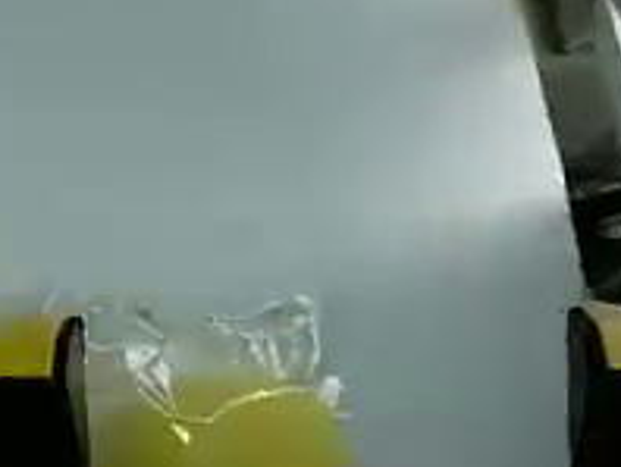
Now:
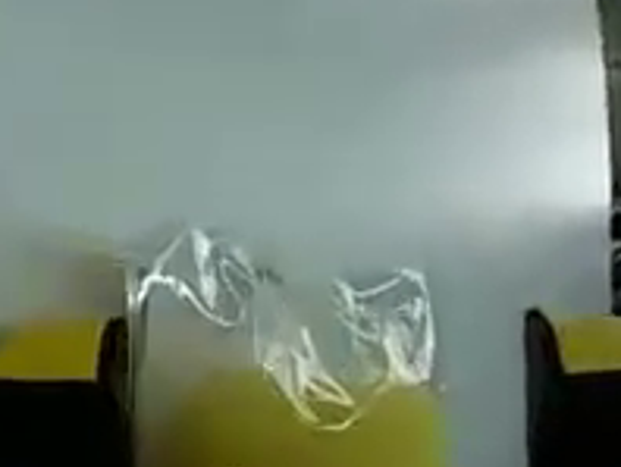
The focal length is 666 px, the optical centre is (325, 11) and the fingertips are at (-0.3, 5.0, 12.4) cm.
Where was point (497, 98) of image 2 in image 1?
[413, 129]
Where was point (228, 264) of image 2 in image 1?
[118, 312]
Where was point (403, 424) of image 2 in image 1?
[291, 422]
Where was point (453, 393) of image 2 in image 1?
[358, 394]
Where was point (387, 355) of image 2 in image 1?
[268, 366]
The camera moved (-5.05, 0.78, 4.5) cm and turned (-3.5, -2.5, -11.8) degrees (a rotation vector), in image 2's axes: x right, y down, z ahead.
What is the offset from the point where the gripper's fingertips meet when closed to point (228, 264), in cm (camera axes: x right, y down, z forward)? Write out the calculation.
Same point in image 1: (118, 312)
Lens distortion: too large to triangulate
Depth ≈ 15.8 cm
Right of the camera ≈ -2.5 cm
Down from the camera ≈ 6.4 cm
From the fingertips = (right, down, depth) − fingertips = (-2.5, 6.4, 15.8) − (-0.3, 5.0, 12.4) = (-2.2, 1.4, 3.4) cm
Is that point where the fingertips would close? no
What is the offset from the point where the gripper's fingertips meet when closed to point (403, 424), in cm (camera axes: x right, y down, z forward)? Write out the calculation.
Same point in image 1: (291, 422)
Lens distortion: too large to triangulate
Depth ≈ 14.8 cm
Right of the camera ≈ 2.0 cm
Down from the camera ≈ 10.7 cm
From the fingertips = (right, down, depth) − fingertips = (2.0, 10.7, 14.8) − (-0.3, 5.0, 12.4) = (2.3, 5.7, 2.4) cm
Is that point where the fingertips would close? no
